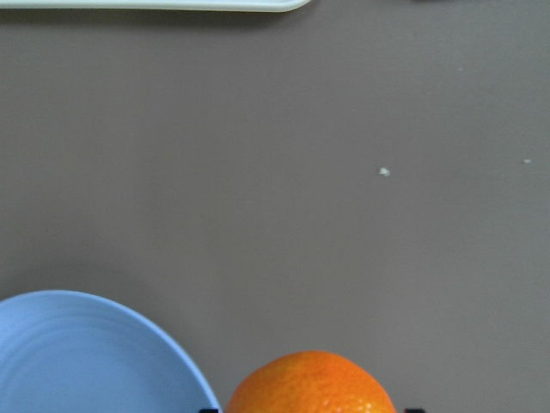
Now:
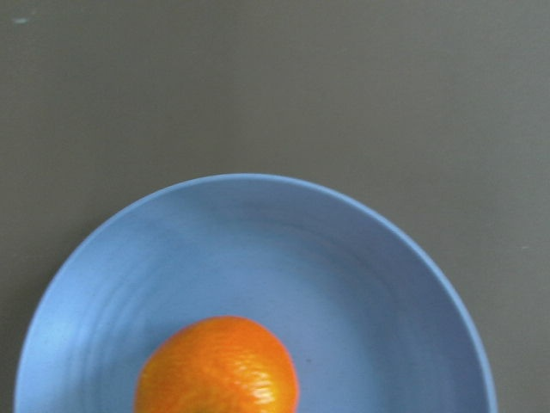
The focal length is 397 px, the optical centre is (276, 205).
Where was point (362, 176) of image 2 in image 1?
[173, 287]
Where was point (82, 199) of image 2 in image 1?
out of view
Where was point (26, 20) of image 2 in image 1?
out of view
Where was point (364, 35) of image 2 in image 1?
[186, 179]
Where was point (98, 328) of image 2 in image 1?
out of view
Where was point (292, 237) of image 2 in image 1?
[114, 329]
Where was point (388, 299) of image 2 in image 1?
[173, 386]
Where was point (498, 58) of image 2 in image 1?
[277, 210]
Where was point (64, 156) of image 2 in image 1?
out of view
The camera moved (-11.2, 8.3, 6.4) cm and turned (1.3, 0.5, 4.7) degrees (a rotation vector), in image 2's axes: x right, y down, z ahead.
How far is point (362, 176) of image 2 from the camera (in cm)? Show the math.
Match in image 1: (173, 287)
Lens distortion: small
Corrected for the turn = (173, 287) rotated by (-1.3, -0.5, -4.7) degrees = (176, 305)
Shift in x = 176 − 362 = -186 px
Pixels from centre = 176 − 276 = -100 px
Depth = (focal length × move right − pixels from centre × move ahead) ÷ shift = (397 × (-11.2) − (-100) × 6.4) ÷ (-186) = (-4446.4 − (-640)) ÷ (-186) = -3806.4 ÷ (-186) = 20.5 cm
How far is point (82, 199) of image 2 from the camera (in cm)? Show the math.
Match in image 1: out of view, so can't triangulate
Estimated depth ≈ 23.0 cm
